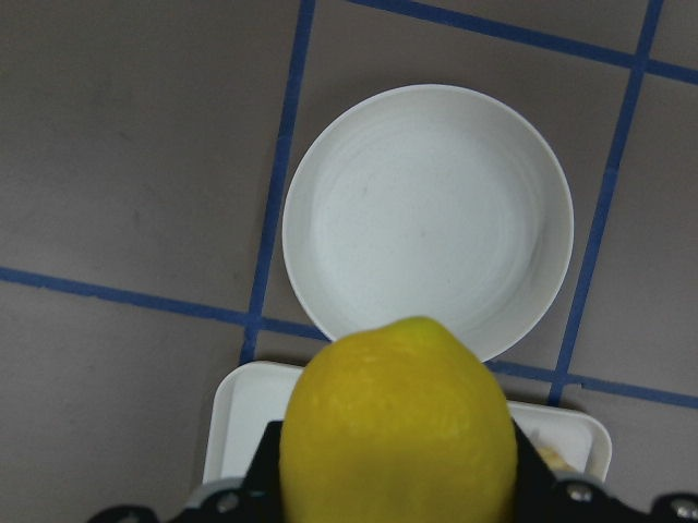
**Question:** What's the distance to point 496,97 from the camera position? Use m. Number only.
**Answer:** 0.357

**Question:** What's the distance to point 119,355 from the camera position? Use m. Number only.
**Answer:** 0.377

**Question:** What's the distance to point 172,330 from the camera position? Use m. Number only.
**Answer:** 0.375

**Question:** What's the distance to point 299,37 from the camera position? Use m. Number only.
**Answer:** 0.346

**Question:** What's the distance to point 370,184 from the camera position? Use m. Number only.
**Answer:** 0.360

